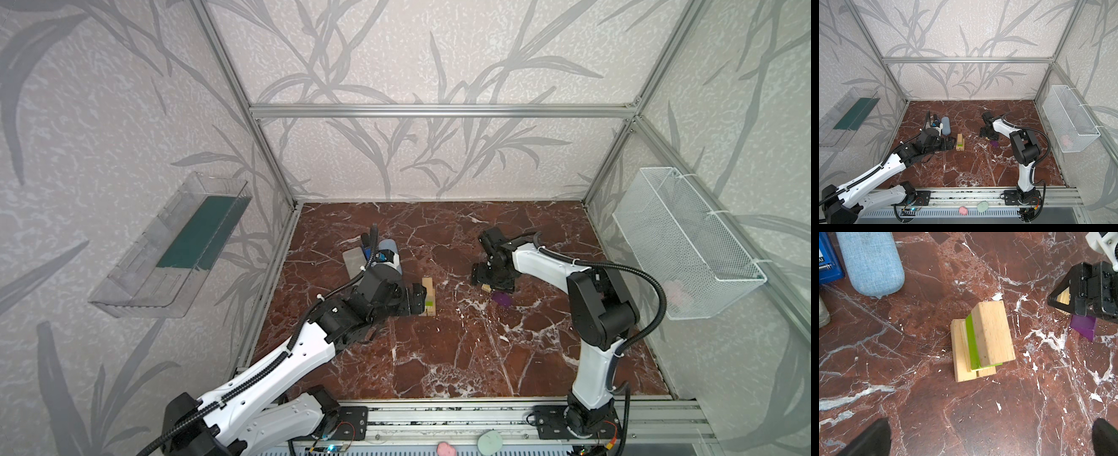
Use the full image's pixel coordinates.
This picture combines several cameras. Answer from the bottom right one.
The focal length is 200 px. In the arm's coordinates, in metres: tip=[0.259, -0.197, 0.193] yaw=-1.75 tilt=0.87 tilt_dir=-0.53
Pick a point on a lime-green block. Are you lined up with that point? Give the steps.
Lime-green block: pixel (971, 341)
Spot straight below the gripper: (936, 407)
Gap right in the image ≈ 0.025 m
Gap up in the image ≈ 0.071 m
Image right, in the arm's axes = (cos(yaw), sin(yaw)) = (cos(-1.75), sin(-1.75)) = (-0.178, -0.984)
Image up, in the arm's axes = (-sin(yaw), cos(yaw)) = (0.984, -0.178)
Move = gap right * image right + gap up * image up = 0.025 * (-0.178, -0.984) + 0.071 * (0.984, -0.178) = (0.065, -0.037) m
New position = tip + move = (0.259, -0.197) + (0.065, -0.037) = (0.324, -0.234) m
Length of the move = sqrt(0.065^2 + (-0.037)^2) = 0.075 m
Lined up (within 0.02 m)? 0.075 >= 0.02, so no
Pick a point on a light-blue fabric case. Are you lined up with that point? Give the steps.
Light-blue fabric case: pixel (864, 233)
Spot straight below the gripper: (936, 407)
Gap right in the image ≈ -0.107 m
Gap up in the image ≈ 0.188 m
Image right, in the arm's axes = (cos(yaw), sin(yaw)) = (cos(-1.75), sin(-1.75)) = (-0.178, -0.984)
Image up, in the arm's axes = (-sin(yaw), cos(yaw)) = (0.984, -0.178)
Move = gap right * image right + gap up * image up = -0.107 * (-0.178, -0.984) + 0.188 * (0.984, -0.178) = (0.204, 0.072) m
New position = tip + move = (0.259, -0.197) + (0.204, 0.072) = (0.463, -0.125) m
Length of the move = sqrt(0.204^2 + 0.072^2) = 0.216 m
Lined up (within 0.02 m)? 0.216 >= 0.02, so no
